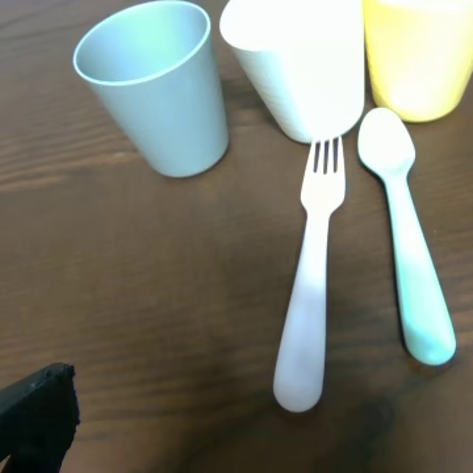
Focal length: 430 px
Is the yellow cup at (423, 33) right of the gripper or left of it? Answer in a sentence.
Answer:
To center on the yellow cup at (423, 33), the arm must translate right.
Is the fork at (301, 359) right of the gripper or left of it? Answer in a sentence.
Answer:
To center on the fork at (301, 359), the arm must translate right.
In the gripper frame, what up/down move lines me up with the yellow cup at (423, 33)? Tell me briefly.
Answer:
Move the gripper 7.0 cm up.
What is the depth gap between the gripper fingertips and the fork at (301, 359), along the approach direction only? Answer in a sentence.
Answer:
The forward distance from the fingertips along the approach axis to the fork at (301, 359) is 7.8 cm.
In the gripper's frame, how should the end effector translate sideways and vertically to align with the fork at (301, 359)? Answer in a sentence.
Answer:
It's 1.3 cm right and 6.2 cm down in the gripper's frame.
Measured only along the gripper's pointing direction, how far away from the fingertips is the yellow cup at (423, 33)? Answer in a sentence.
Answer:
Counting only the direction the gripper points, the yellow cup at (423, 33) is ahead of the jaw tips by 17.1 cm.
